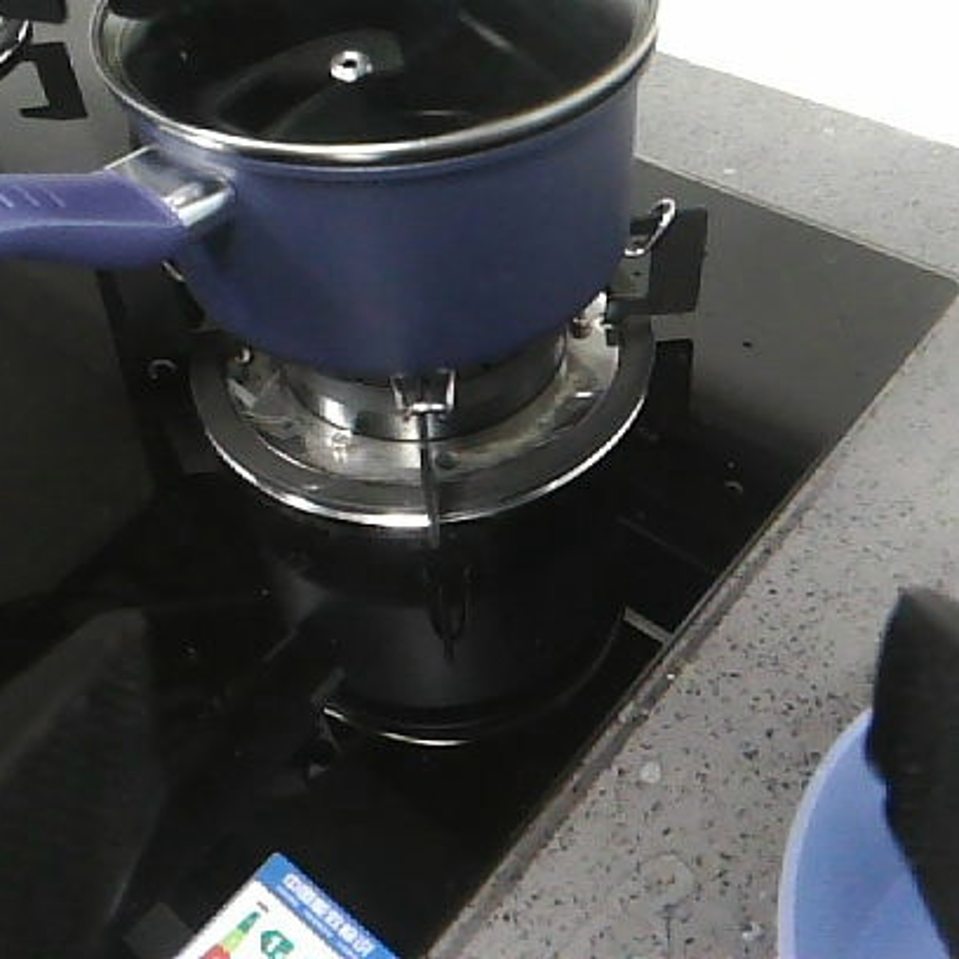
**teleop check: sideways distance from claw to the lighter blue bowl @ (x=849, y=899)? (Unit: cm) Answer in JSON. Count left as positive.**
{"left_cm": -7.7}

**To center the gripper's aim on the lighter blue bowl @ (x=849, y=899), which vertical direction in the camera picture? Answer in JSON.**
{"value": "down"}

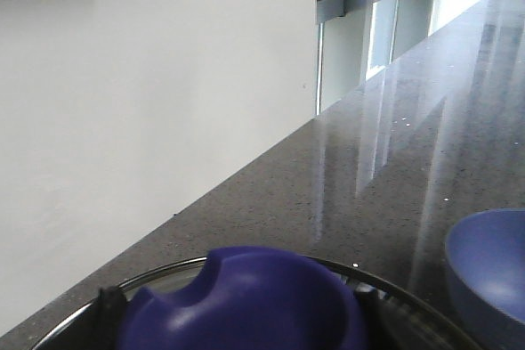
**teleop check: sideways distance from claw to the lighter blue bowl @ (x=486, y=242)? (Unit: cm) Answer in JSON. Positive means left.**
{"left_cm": -20.5}

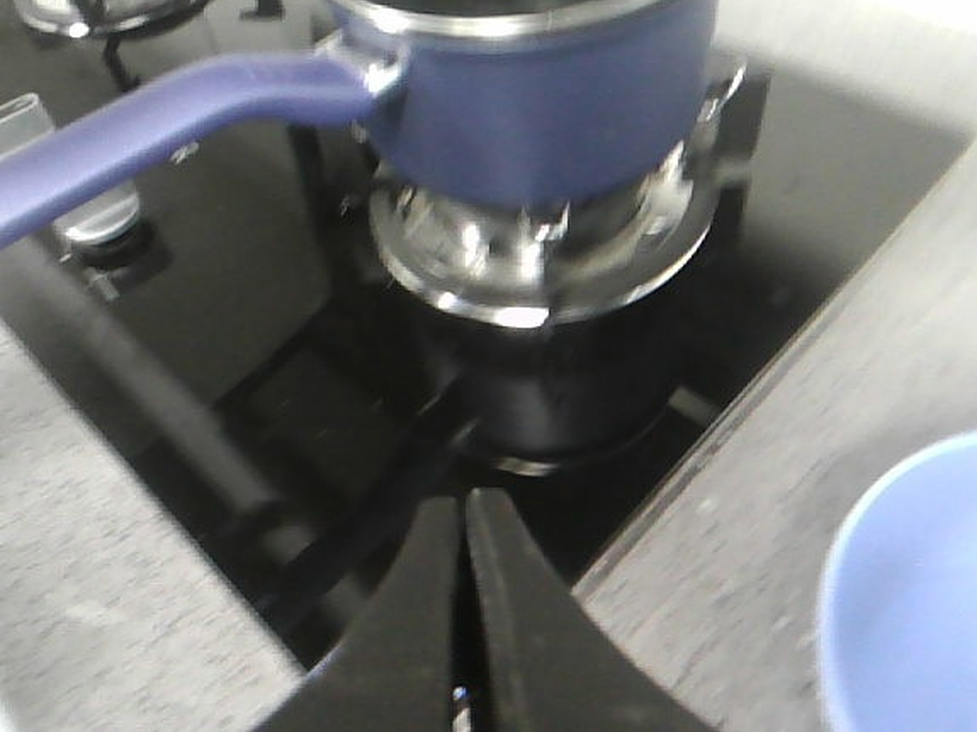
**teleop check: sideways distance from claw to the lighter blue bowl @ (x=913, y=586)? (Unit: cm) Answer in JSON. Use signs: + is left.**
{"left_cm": -15.0}

